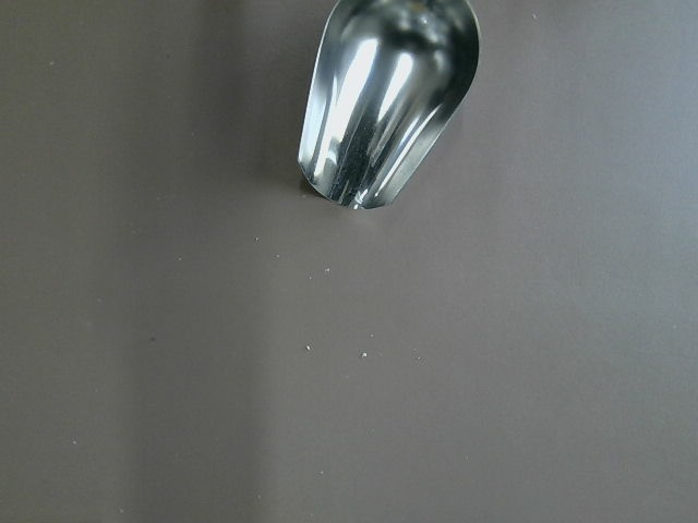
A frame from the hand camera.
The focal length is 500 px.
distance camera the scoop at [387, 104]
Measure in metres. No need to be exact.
approximately 0.32 m
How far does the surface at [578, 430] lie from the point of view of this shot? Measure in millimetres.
approximately 356 mm
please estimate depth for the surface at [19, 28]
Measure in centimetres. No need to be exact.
approximately 34 cm
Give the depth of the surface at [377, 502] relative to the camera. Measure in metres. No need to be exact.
approximately 0.35 m
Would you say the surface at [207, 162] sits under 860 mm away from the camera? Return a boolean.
true
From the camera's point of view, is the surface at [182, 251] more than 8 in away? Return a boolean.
true
